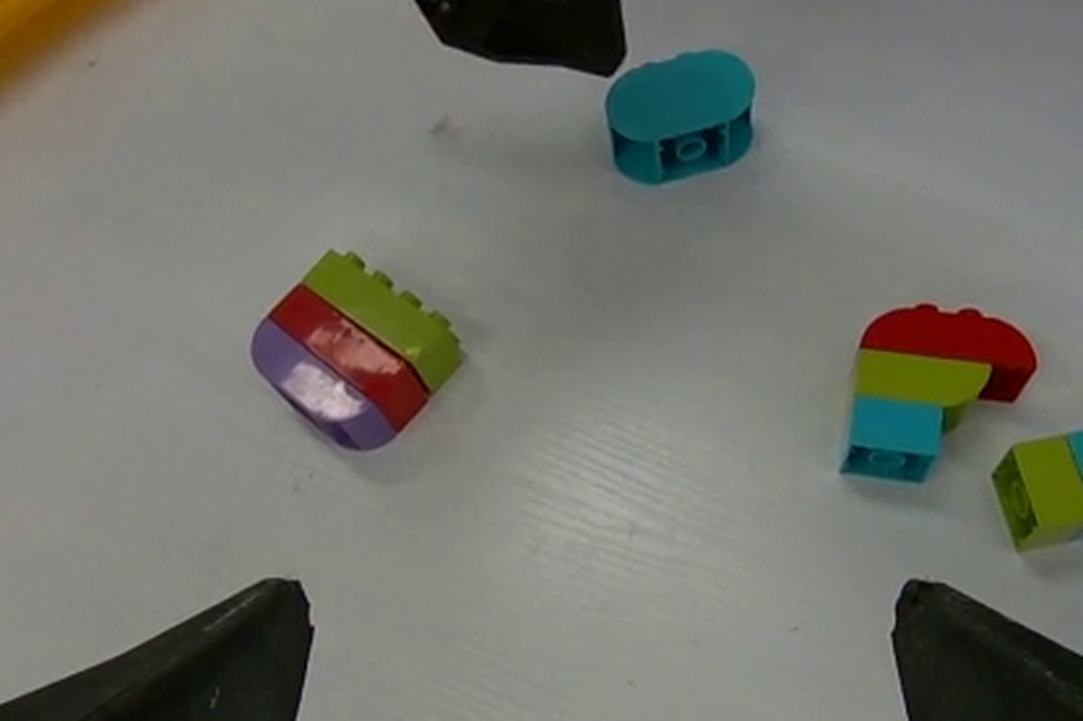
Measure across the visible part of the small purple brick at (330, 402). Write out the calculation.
Real size ≈ 6.4 cm
Endpoints: (253, 337), (378, 443)
Size in pixels = sqrt((378 - 253)^2 + (443 - 337)^2) = 164 px
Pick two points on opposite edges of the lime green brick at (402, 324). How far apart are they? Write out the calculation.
Real size ≈ 6.9 cm
Endpoints: (324, 258), (455, 369)
Size in pixels = sqrt((455 - 324)^2 + (369 - 258)^2) = 172 px
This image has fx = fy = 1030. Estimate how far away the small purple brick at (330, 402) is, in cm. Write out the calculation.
Distance from the camera = focal length * real size / size in pixels = 1030 * 6.4 / 164 = 40.2 cm
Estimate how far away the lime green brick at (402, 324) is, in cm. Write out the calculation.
Distance from the camera = focal length * real size / size in pixels = 1030 * 6.9 / 172 = 41.3 cm
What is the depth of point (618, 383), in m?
0.414
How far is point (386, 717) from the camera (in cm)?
37.7
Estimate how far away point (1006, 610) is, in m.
0.366
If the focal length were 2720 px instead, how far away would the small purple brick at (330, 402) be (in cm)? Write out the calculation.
Distance from the camera = focal length * real size / size in pixels = 2720 * 6.4 / 164 = 106.1 cm
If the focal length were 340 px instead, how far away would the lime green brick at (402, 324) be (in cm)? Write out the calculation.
Distance from the camera = focal length * real size / size in pixels = 340 * 6.9 / 172 = 13.6 cm
